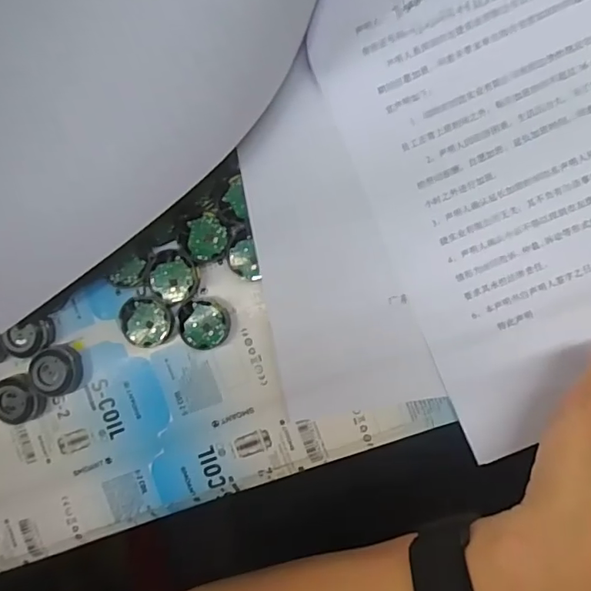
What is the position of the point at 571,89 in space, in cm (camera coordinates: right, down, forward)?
(14.6, -10.9, 27.2)

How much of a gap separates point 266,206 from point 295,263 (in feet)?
0.116

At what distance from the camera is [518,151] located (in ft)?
0.915

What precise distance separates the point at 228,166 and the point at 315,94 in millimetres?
63

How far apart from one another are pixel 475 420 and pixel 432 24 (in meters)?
0.214

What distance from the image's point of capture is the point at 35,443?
1.065 feet

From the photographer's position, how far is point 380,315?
0.291 meters

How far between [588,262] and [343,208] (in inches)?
5.27

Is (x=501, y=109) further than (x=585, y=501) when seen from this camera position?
Yes

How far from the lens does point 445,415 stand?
11.35 inches

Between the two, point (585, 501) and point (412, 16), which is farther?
point (412, 16)

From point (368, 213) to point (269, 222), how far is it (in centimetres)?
5.5

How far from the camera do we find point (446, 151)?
0.282m

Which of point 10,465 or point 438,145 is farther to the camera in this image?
point 10,465

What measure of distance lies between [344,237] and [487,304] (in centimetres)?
8.7

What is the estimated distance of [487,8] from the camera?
272mm

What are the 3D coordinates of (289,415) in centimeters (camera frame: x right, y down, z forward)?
(-0.3, 7.0, 30.0)

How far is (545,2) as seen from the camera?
270 millimetres

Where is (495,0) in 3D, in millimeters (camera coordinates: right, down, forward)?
(105, -155, 271)

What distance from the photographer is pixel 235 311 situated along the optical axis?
309 millimetres

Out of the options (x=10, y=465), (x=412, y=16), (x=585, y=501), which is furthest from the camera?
(x=10, y=465)

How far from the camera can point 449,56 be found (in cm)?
27.7

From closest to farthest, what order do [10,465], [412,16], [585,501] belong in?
1. [585,501]
2. [412,16]
3. [10,465]
